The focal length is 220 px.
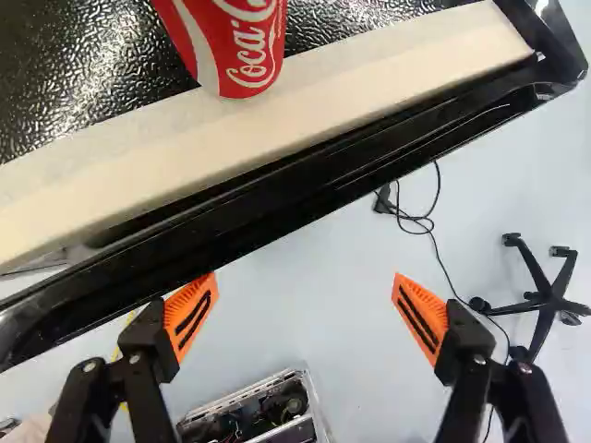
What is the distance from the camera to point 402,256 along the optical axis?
3.390 feet

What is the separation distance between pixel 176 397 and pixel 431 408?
3.834ft

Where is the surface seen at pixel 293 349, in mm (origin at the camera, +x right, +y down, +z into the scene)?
(-48, 503, 941)

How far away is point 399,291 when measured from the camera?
6.71 inches

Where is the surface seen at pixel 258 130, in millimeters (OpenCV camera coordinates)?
(-29, -62, 136)

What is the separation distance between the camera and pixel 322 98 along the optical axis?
141mm

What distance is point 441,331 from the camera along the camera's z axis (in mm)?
118

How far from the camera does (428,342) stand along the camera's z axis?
130 mm

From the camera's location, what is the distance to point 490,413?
112.7 centimetres

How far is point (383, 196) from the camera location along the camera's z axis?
1.01m

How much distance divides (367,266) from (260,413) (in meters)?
0.72

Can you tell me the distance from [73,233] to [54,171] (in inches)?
1.45

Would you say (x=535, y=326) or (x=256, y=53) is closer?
(x=256, y=53)

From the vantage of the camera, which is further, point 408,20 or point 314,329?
point 314,329

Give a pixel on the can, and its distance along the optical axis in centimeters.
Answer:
(226, 56), 10.1 centimeters

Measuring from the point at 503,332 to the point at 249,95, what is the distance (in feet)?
5.20

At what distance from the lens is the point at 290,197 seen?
0.478ft

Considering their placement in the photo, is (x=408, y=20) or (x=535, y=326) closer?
(x=408, y=20)
